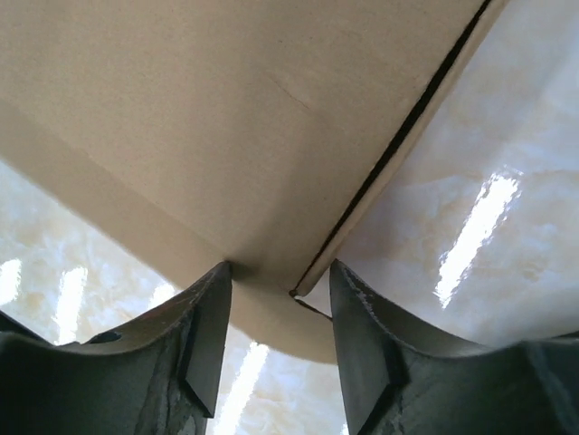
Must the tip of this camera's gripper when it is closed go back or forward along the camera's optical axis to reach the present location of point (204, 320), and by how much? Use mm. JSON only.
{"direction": "back", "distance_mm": 53}

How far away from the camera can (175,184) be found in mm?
144

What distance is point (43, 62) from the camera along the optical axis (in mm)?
147

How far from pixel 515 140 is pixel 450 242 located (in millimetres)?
54

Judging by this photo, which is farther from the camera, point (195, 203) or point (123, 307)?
point (123, 307)

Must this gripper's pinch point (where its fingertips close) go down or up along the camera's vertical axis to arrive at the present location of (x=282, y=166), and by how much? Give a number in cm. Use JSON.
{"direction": "up", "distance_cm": 3.9}

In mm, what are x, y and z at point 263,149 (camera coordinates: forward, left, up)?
(127, 9, 26)

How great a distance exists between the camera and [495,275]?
0.562 feet

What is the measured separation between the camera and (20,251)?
0.27m

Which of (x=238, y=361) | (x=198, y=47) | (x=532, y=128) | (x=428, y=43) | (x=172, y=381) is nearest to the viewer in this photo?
(x=172, y=381)

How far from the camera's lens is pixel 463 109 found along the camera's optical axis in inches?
6.29

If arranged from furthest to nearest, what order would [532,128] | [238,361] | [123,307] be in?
1. [123,307]
2. [238,361]
3. [532,128]

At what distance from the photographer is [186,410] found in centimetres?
8.0

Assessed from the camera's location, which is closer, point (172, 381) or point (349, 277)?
point (172, 381)

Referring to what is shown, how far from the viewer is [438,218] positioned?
17.4 centimetres

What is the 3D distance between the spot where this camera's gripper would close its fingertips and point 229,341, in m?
0.10

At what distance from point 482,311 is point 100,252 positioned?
23.9cm

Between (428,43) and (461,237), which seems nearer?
(428,43)

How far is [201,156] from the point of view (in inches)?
5.36

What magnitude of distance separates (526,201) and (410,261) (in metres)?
0.06

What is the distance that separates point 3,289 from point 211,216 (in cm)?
25.4

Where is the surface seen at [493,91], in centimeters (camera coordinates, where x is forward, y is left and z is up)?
(15.5, -9.0, 5.7)

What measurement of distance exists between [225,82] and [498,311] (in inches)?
6.50

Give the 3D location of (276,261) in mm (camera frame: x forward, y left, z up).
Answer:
(142, 5, -16)

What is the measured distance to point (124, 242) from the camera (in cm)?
22.1

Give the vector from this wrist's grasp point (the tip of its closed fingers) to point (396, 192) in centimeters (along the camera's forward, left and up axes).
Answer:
(2.8, -5.7, 3.4)

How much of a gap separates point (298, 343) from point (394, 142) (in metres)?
0.14
